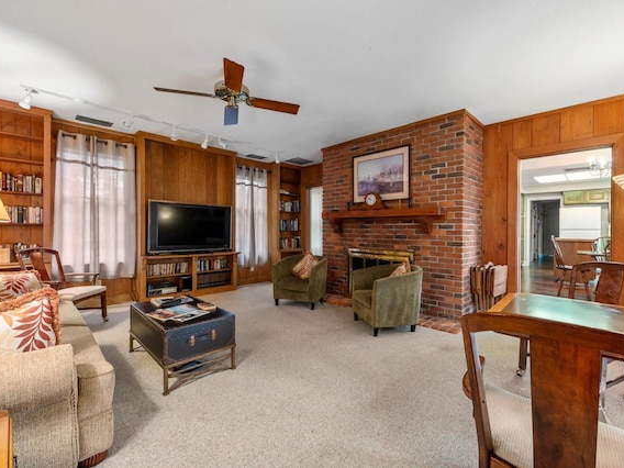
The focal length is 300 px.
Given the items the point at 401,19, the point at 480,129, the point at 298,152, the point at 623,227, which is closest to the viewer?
the point at 401,19

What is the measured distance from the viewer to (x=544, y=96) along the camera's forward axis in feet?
9.79

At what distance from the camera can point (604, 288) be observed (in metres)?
1.94

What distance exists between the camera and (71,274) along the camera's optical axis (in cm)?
366

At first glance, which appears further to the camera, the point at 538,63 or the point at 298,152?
the point at 298,152

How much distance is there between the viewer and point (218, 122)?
3.92 m

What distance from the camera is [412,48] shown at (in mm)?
2260

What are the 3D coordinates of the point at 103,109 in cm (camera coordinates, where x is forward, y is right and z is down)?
(354, -241, -145)

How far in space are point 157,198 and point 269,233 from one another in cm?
212

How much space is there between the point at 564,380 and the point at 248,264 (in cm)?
535

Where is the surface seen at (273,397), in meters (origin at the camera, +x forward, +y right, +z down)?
(1.94, -0.25, 1.05)

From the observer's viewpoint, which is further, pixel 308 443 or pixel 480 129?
pixel 480 129

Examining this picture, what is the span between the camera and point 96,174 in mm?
4093

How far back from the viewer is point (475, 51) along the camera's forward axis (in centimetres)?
227

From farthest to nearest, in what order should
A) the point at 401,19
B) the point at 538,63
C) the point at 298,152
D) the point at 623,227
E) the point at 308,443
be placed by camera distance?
the point at 298,152, the point at 623,227, the point at 538,63, the point at 401,19, the point at 308,443

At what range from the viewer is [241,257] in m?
5.59

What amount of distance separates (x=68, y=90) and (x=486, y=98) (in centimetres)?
427

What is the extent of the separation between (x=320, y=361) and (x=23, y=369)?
1.82m

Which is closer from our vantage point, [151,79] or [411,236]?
[151,79]

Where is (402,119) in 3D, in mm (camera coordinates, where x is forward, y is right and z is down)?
(3684, 1127, -1419)

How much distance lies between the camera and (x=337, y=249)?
487 cm

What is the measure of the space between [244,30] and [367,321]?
272cm

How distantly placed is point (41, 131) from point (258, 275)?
3.84 metres
